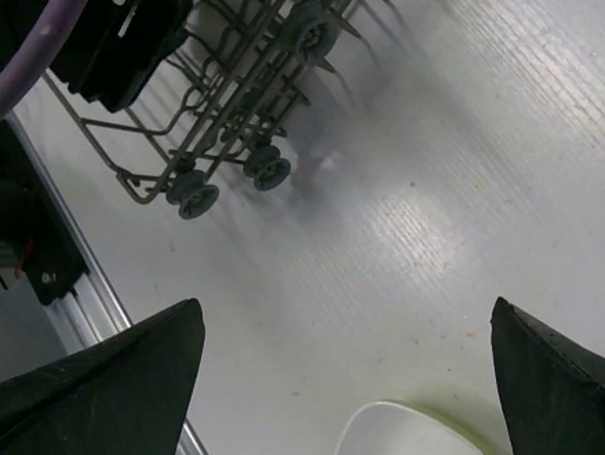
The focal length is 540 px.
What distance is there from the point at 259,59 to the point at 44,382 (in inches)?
10.25

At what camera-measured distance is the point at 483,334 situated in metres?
0.329

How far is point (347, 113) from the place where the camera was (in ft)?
1.253

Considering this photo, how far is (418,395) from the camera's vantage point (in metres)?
0.353

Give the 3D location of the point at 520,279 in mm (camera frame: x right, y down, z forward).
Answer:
(132, 31, 316)

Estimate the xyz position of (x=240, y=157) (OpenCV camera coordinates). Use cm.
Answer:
(-4.7, -5.3, 42.8)

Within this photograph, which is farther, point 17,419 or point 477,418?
point 477,418

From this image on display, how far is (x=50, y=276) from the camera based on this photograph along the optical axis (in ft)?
1.813

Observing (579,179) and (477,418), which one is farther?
(477,418)

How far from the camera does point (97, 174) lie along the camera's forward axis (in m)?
0.530

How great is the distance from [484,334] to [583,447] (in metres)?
0.261

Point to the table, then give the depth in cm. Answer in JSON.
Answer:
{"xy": [573, 126], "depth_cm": 29.9}

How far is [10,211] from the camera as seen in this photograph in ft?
1.779

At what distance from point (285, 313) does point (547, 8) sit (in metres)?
0.270

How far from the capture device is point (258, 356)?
0.427 metres

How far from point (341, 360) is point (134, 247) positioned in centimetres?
22.6

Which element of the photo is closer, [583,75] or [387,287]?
[583,75]

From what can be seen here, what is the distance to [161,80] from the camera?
480 mm
